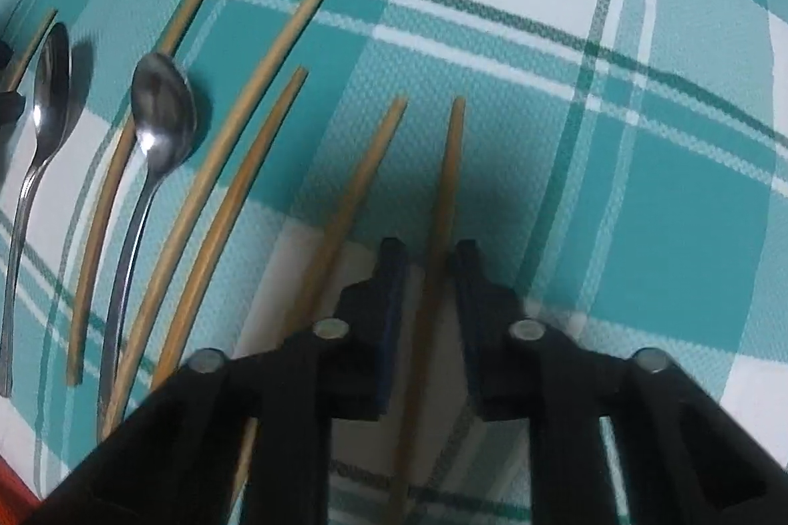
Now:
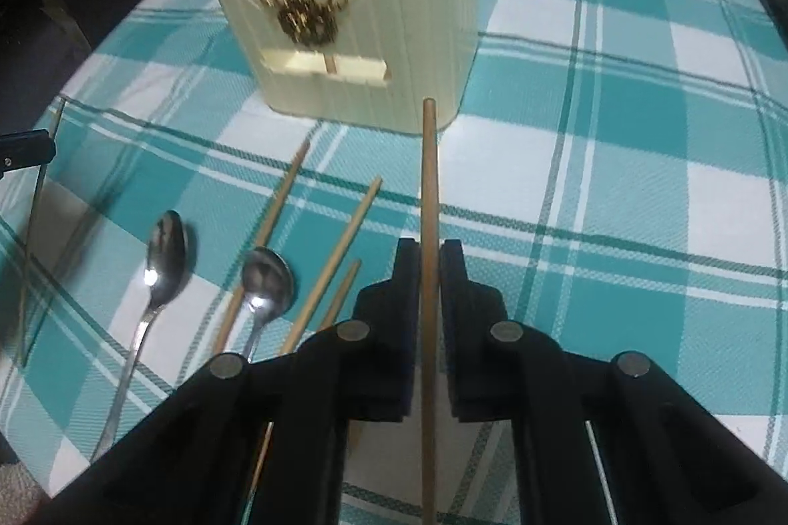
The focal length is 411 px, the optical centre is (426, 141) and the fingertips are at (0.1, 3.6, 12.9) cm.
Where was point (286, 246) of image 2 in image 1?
[201, 52]
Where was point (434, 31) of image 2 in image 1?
out of view
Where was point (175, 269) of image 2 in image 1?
[57, 99]
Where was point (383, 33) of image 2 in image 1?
out of view
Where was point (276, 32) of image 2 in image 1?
out of view
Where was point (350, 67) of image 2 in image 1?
out of view
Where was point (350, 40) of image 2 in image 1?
out of view
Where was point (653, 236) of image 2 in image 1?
[736, 95]
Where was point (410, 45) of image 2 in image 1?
out of view
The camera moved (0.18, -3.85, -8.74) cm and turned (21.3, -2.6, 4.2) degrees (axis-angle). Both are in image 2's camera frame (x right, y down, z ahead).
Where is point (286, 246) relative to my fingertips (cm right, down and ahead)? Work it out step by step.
In image 1: (201, 52)
Lens distortion: too large to triangulate
Depth by eye ≈ 24.1 cm
Right of the camera ≈ -8.8 cm
Down from the camera ≈ 6.6 cm
Offset = (right, down, depth) - fingertips = (-8.8, 6.6, 24.1) - (0.1, 3.6, 12.9) = (-8.9, 3.0, 11.2) cm
Would the fingertips close on that exact spot? no
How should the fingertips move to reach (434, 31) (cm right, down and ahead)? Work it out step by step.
In image 1: out of view, so can't triangulate
Depth by eye ≈ 22.1 cm
Right of the camera ≈ 0.4 cm
Down from the camera ≈ -6.1 cm
Offset = (right, down, depth) - fingertips = (0.4, -6.1, 22.1) - (0.1, 3.6, 12.9) = (0.3, -9.7, 9.2) cm
Would the fingertips close on that exact spot? no
